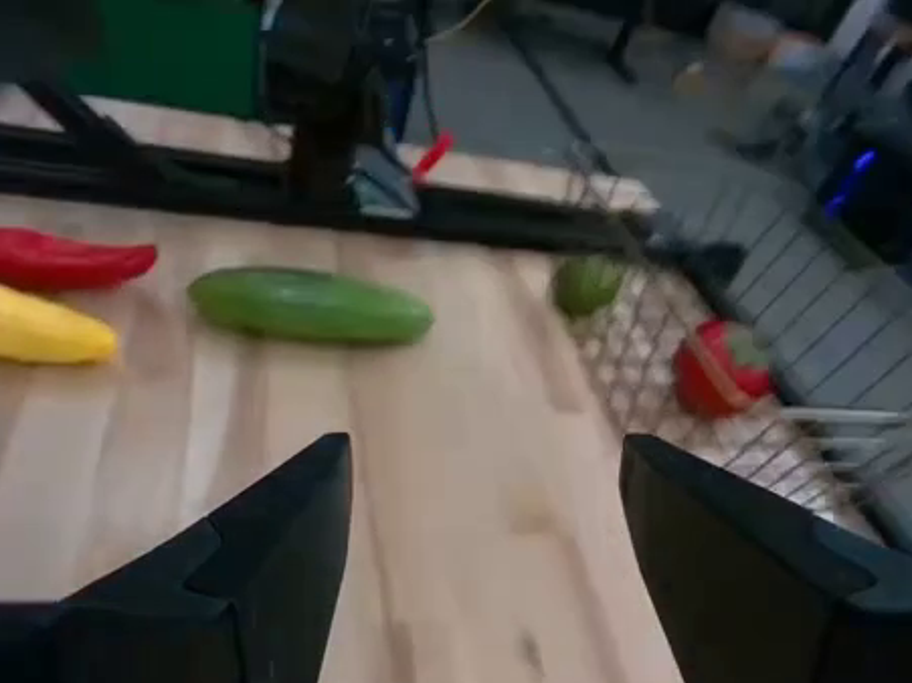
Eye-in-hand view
Question: Starting your eye at the red tomato at column 731, row 352 in the image and moving it to the cucumber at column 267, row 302, does your gaze move left or right?
Answer: left

Question: For a person standing opposite the camera and facing it, which side of the cucumber is the red tomato at column 731, row 352 on from their point of view, left or right?
Answer: left

